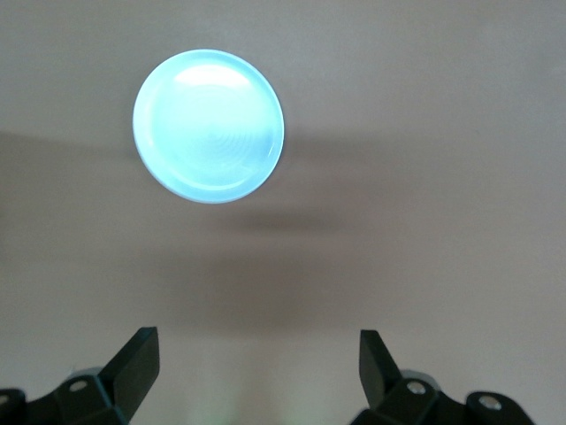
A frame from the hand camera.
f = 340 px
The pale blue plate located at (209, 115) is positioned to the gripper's left.
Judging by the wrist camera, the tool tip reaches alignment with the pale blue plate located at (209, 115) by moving up.
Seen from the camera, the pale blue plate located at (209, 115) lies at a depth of forty-three centimetres.
